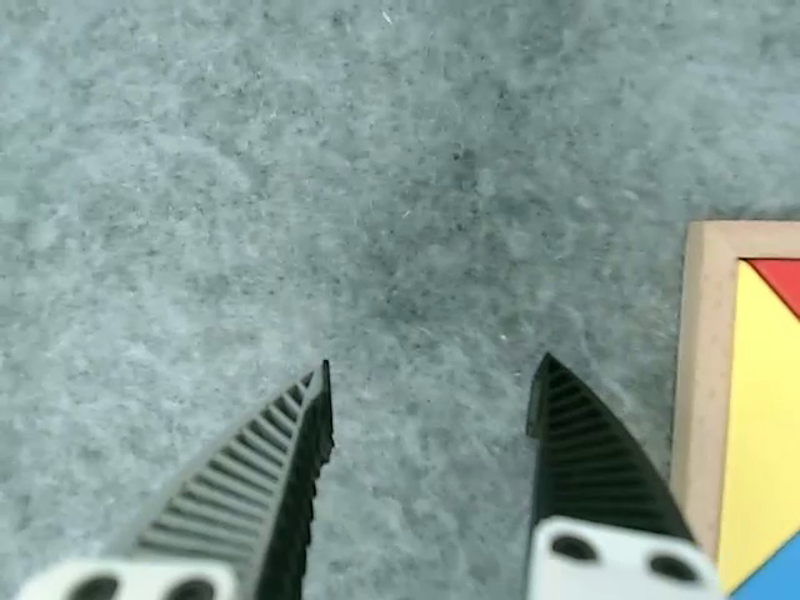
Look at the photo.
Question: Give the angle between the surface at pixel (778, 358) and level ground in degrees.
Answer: approx. 1 degree

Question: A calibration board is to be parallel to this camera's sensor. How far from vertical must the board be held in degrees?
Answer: approx. 84 degrees

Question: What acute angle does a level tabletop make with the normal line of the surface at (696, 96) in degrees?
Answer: approx. 90 degrees

